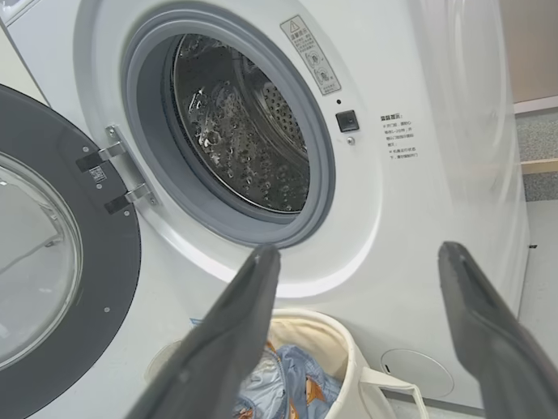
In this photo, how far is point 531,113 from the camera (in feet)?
3.489

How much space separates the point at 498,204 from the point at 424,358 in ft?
0.824

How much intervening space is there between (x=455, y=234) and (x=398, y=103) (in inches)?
6.08

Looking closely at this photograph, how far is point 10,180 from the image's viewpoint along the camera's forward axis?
1.905ft

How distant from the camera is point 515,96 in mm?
1112

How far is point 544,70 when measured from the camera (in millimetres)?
1037

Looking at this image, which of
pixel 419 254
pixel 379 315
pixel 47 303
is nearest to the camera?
pixel 419 254

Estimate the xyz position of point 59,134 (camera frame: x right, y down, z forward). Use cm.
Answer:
(-30.5, -10.6, 61.8)

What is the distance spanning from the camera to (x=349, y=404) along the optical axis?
450 millimetres

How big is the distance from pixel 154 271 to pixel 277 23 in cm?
57.4

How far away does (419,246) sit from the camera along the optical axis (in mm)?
435

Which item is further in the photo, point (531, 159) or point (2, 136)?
point (531, 159)

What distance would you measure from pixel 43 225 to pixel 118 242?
0.351ft

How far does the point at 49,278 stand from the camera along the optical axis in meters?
0.619

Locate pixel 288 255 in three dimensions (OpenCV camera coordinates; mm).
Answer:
(15, 69, 610)

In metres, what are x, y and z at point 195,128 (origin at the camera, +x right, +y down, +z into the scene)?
(-0.137, -0.136, 0.697)

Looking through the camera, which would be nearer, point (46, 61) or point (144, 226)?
point (46, 61)

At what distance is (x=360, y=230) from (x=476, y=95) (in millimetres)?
233

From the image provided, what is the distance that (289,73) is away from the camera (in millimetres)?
432

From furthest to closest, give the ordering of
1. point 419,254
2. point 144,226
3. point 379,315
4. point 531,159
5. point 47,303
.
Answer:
point 531,159, point 144,226, point 47,303, point 379,315, point 419,254

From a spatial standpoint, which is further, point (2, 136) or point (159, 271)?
point (159, 271)

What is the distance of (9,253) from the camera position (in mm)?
585

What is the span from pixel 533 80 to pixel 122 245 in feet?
3.822
